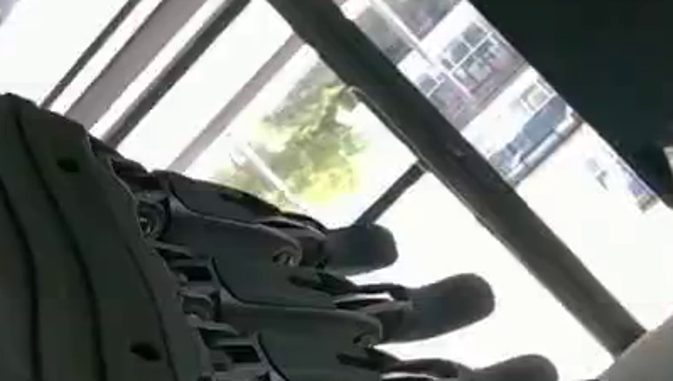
The point at column 601, row 85 is at a depth of 0.401 m.
Of the point at column 665, row 88 and the point at column 513, row 277, the one nearer the lens is the point at column 665, row 88.
The estimated depth of the point at column 587, row 71 from the camera is 0.401 m.
Relative to the camera, the point at column 655, row 83 sits at a depth of 0.391 m.
